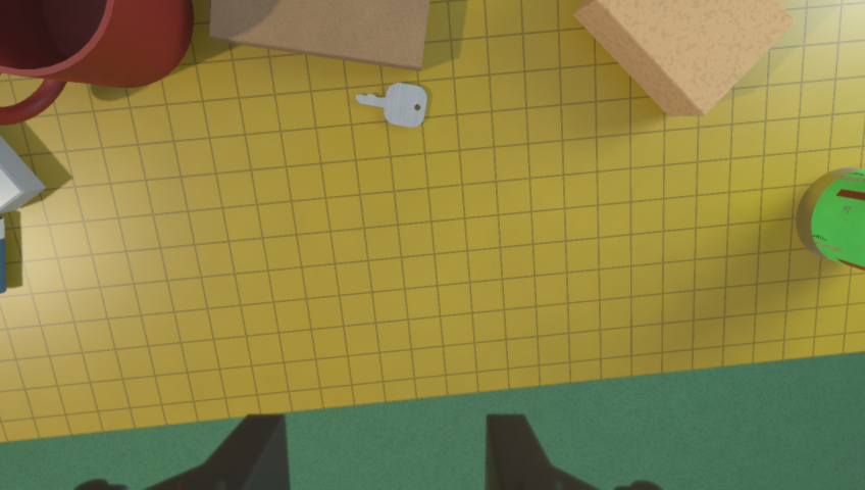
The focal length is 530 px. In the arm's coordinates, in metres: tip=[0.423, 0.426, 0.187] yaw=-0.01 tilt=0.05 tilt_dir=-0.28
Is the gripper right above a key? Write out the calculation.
Key: at (400, 104)
Spot straight below the gripper: (402, 216)
Offset right in the picture ~ 0.000 m
Offset up in the picture ~ 0.072 m
Picture right, in the arm's axes = (cos(yaw), sin(yaw)) = (cos(-0.01), sin(-0.01)) = (1.000, -0.010)
Picture up, in the arm's axes = (-sin(yaw), cos(yaw)) = (0.010, 1.000)
Move = offset right * picture right + offset up * picture up = 0.000 * (1.000, -0.010) + 0.072 * (0.010, 1.000) = (0.001, 0.072) m
Goal = tip + move = (0.423, 0.426) + (0.001, 0.072) = (0.424, 0.498) m
Length of the move = sqrt(0.001**2 + 0.072**2) = 0.072 m
Lined up (within 0.02 m)? 0.072 >= 0.02, so no
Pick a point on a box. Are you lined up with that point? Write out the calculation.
Box: at (685, 44)
Spot straight below the gripper: (402, 216)
Offset right in the picture ~ 0.161 m
Offset up in the picture ~ 0.105 m
Picture right, in the arm's axes = (cos(yaw), sin(yaw)) = (cos(-0.01), sin(-0.01)) = (1.000, -0.010)
Picture up, in the arm's axes = (-sin(yaw), cos(yaw)) = (0.010, 1.000)
Move = offset right * picture right + offset up * picture up = 0.161 * (1.000, -0.010) + 0.105 * (0.010, 1.000) = (0.162, 0.103) m
Goal = tip + move = (0.423, 0.426) + (0.162, 0.103) = (0.585, 0.529) m
Length of the move = sqrt(0.162**2 + 0.103**2) = 0.192 m
Lined up (within 0.02 m)? 0.192 >= 0.02, so no
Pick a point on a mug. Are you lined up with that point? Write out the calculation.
Mug: at (109, 58)
Spot straight below the gripper: (402, 216)
Offset right in the picture ~ -0.142 m
Offset up in the picture ~ 0.093 m
Picture right, in the arm's axes = (cos(yaw), sin(yaw)) = (cos(-0.01), sin(-0.01)) = (1.000, -0.010)
Picture up, in the arm's axes = (-sin(yaw), cos(yaw)) = (0.010, 1.000)
Move = offset right * picture right + offset up * picture up = -0.142 * (1.000, -0.010) + 0.093 * (0.010, 1.000) = (-0.141, 0.094) m
Goal = tip + move = (0.423, 0.426) + (-0.141, 0.094) = (0.282, 0.520) m
Length of the move = sqrt((-0.141)**2 + 0.094**2) = 0.169 m
Lined up (within 0.02 m)? 0.169 >= 0.02, so no
